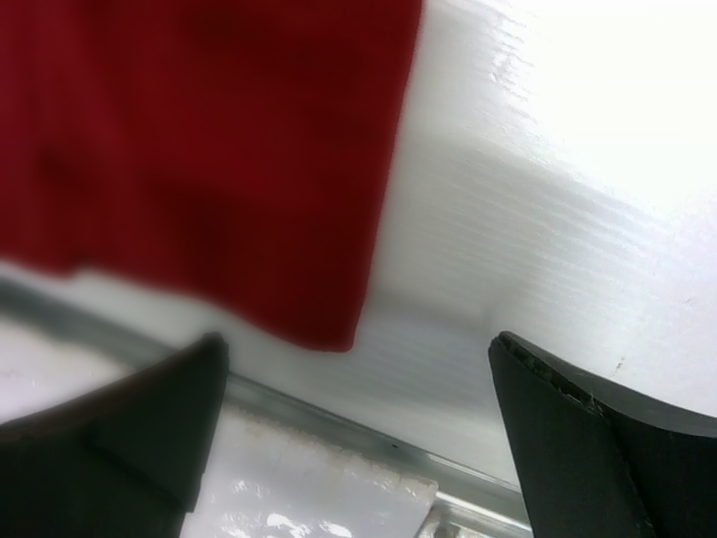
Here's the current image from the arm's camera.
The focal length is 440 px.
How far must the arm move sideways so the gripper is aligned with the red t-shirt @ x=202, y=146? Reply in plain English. 4.9 cm left, more or less.
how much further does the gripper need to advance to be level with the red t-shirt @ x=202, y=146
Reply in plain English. 4.1 cm from the fingertips.
